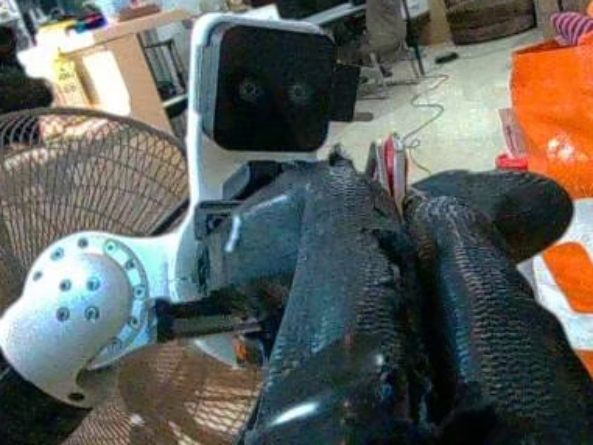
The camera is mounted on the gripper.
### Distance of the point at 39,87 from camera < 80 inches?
Yep

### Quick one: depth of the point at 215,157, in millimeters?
About 213 millimeters

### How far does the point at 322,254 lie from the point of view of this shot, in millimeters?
About 72 millimeters

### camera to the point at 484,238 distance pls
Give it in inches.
About 2.9 inches

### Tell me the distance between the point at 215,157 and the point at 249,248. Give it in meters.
About 0.077 meters

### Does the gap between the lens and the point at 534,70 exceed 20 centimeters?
Yep

